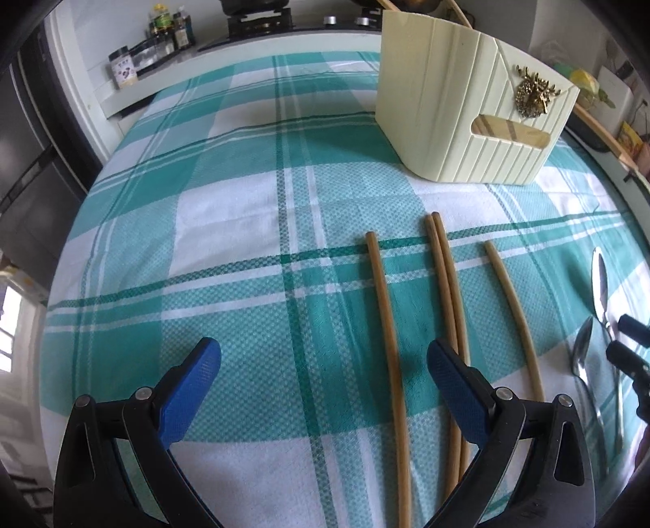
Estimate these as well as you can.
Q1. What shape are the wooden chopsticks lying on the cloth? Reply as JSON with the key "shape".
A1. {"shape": "long, thin sticks"}

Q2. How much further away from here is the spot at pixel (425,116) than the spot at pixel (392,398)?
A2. Close to 3.5 centimeters.

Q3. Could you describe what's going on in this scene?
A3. A table covered with a teal and white checked cloth holds several loose wooden sticks, some metal spoons and a cream holder with a gold ornament. Dark gripper fingers with blue pads reach in from the bottom and right edges. Behind the table there is a kitchen counter with a stove and some small jars.

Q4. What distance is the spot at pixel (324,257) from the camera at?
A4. Approximately 14.2 centimeters.

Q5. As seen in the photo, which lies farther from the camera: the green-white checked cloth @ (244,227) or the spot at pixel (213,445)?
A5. The green-white checked cloth @ (244,227) is farther.

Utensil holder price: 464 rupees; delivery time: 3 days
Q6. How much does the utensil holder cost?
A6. The utensil holder costs 464 rupees.

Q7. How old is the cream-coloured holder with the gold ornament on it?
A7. Can't tell from the photo.

